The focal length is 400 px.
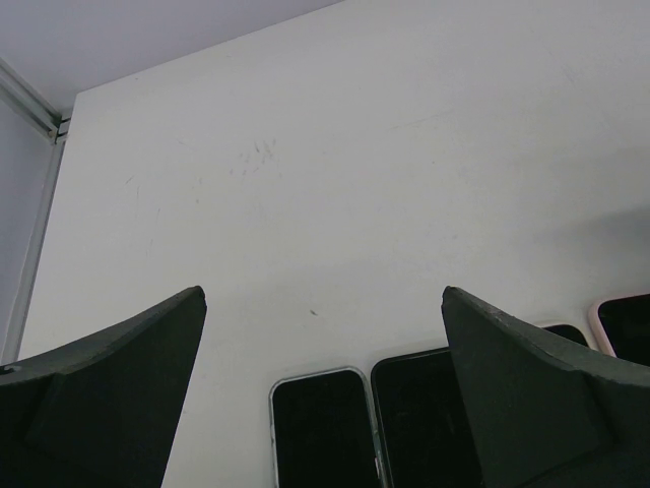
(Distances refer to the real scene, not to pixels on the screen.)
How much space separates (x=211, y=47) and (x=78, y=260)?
1.129 ft

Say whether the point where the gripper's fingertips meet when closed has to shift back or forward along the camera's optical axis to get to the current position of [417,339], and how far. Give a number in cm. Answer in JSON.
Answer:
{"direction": "forward", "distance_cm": 15.2}

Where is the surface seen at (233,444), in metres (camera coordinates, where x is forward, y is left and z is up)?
(0.295, 0.071, -0.145)

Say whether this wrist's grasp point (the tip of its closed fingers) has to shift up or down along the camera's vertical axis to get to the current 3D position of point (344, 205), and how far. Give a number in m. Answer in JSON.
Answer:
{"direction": "up", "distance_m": 0.059}

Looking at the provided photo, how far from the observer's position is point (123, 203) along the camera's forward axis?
451 mm

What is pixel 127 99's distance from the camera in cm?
55.0

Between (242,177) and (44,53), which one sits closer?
(242,177)

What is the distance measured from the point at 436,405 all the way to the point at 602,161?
251 millimetres

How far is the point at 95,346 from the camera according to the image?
8.9cm

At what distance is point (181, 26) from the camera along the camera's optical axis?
0.54 metres

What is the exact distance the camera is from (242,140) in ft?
1.48

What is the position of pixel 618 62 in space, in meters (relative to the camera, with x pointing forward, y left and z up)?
(0.381, -0.280, 0.181)

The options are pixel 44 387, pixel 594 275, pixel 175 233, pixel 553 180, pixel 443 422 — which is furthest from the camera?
pixel 175 233

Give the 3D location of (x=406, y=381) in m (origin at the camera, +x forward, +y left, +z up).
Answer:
(0.278, -0.055, -0.092)

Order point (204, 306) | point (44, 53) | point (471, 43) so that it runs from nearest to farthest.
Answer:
point (204, 306), point (471, 43), point (44, 53)

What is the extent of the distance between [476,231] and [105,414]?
0.31m

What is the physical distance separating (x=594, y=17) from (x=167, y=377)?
20.73 inches

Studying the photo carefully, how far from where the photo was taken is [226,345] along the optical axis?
336mm

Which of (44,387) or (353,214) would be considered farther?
(353,214)

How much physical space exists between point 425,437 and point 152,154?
0.43m

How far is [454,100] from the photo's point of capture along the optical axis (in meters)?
0.41

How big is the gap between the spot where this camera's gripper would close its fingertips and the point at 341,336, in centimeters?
17.5

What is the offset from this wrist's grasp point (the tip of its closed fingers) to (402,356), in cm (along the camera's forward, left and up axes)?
(13.9, -5.6, -6.0)

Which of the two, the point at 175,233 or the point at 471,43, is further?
the point at 471,43

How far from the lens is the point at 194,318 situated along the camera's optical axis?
0.14 m

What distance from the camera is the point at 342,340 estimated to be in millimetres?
315

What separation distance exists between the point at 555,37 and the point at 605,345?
331 millimetres
